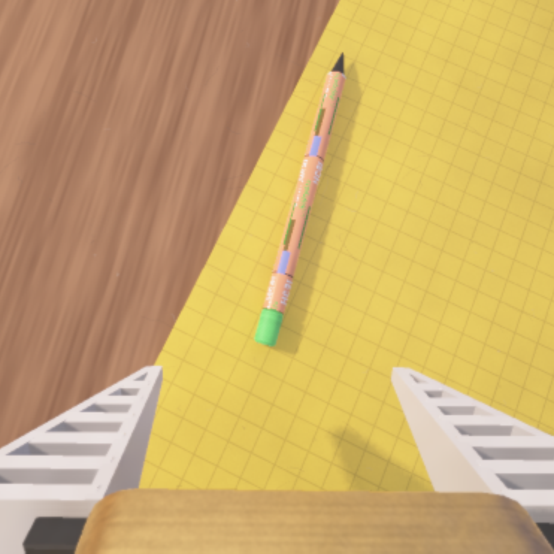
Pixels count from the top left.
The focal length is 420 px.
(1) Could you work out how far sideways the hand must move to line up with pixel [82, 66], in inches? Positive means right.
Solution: -4
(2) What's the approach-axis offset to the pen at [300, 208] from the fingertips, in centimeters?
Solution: 7
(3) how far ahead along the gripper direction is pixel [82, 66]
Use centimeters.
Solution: 12
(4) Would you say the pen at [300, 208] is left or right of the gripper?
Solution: right
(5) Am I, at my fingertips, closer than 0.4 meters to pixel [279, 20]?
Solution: Yes.
